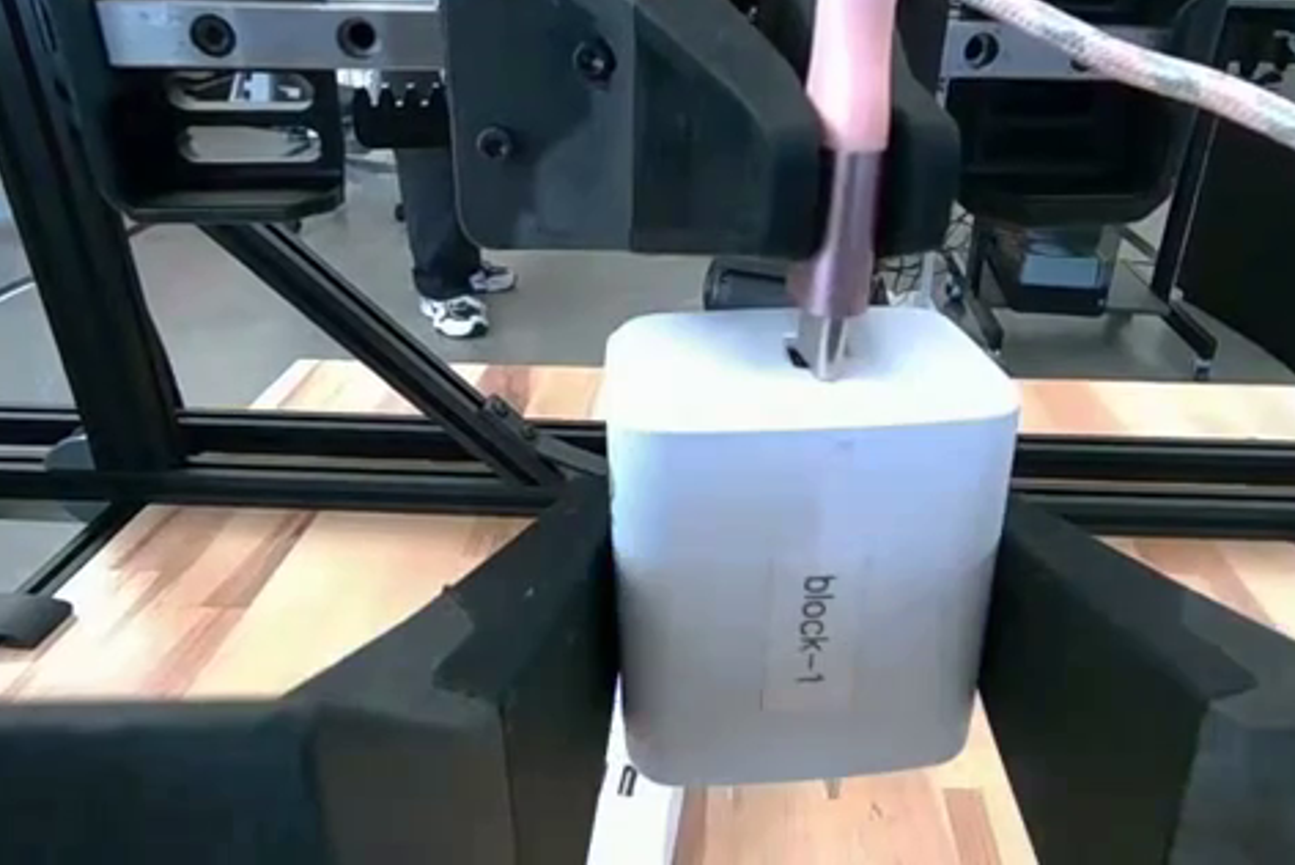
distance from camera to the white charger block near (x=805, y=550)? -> Around 8.5 centimetres.
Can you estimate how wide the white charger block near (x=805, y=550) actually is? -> Around 3.8 centimetres.
